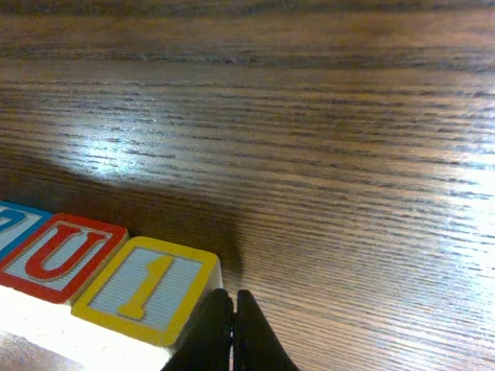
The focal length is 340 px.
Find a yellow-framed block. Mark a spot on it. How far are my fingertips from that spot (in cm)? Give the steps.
Where the fingertips would meet: pixel (229, 306), depth ≈ 9.5 cm
Yellow-framed block: pixel (115, 322), depth ≈ 8.1 cm
Ahead = object depth - fingertip depth = 8.1 - 9.5 = -1.4 cm
Right of the fingertips ≈ -2.7 cm
Down from the fingertips ≈ -0.1 cm
Straight-line distance = √(ahead² + right² + down²) = √((-1.4)² + (-2.7)² + (-0.1)²) = 3.0 cm
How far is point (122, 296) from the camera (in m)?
0.086
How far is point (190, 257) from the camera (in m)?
0.096
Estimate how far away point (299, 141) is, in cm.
7.0
